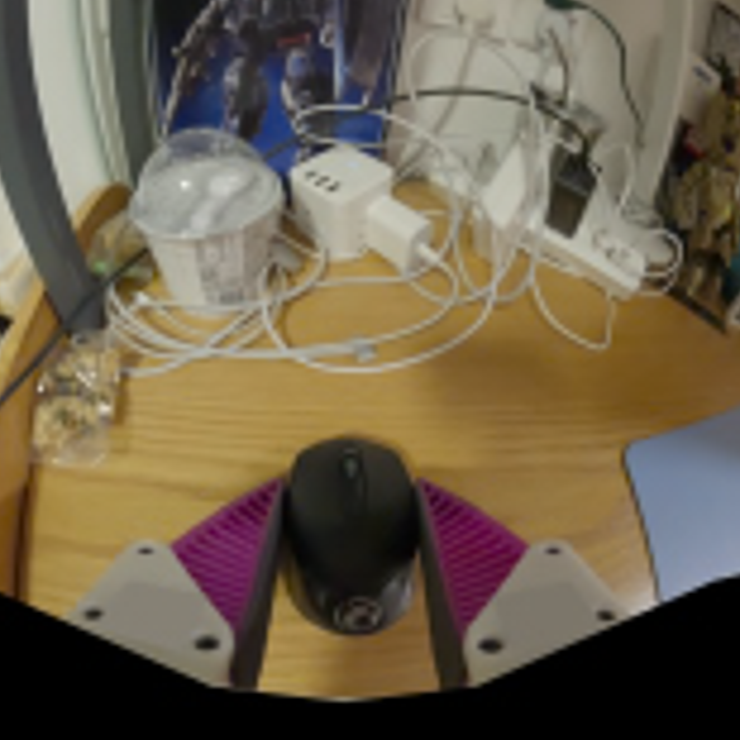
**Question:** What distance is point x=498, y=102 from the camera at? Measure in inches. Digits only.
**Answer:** 13.7

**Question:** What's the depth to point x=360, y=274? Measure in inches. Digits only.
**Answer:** 12.1

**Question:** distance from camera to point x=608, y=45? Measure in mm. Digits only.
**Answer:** 282

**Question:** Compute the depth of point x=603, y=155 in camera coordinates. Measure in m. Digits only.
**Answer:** 0.409

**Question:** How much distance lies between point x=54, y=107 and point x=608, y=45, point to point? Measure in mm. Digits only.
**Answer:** 583

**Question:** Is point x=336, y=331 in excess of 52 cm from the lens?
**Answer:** No.

